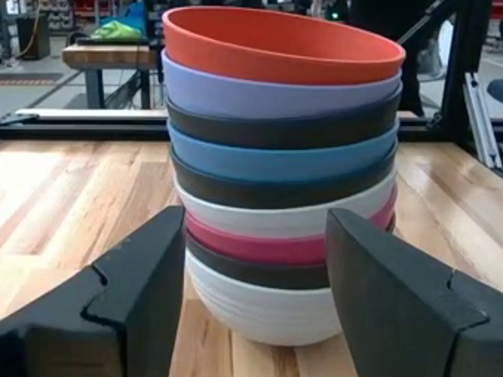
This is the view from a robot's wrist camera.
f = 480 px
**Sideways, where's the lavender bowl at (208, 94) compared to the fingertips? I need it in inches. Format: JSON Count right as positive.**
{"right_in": -0.7}

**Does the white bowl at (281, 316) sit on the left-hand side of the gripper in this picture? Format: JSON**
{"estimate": false}

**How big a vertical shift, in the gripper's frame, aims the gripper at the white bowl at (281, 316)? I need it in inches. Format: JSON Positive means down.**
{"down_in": 5.3}

